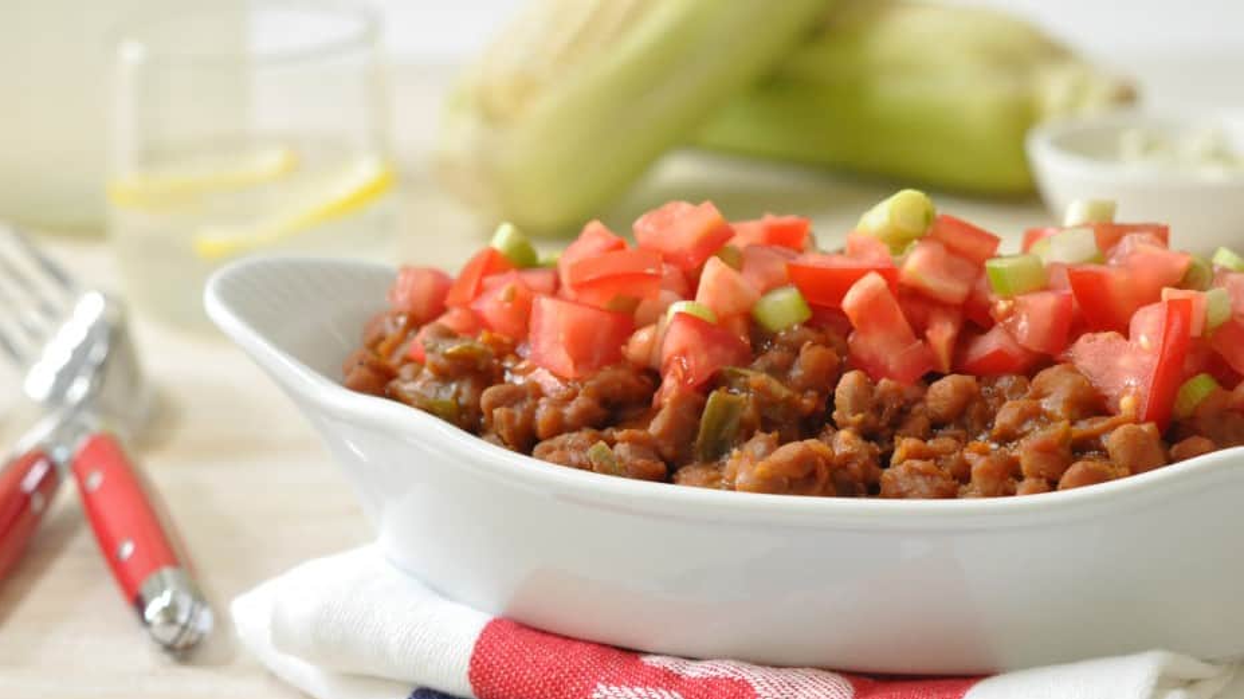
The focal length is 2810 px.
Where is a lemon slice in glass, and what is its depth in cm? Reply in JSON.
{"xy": [303, 211], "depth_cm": 76.5}
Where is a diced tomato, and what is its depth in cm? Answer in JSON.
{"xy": [1168, 364], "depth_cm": 49.7}
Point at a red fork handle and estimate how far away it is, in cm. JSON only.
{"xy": [140, 544], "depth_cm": 56.9}
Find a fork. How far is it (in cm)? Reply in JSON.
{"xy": [69, 442], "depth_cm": 63.4}
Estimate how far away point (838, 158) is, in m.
0.899
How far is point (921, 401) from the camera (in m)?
0.512
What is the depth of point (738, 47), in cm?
86.3
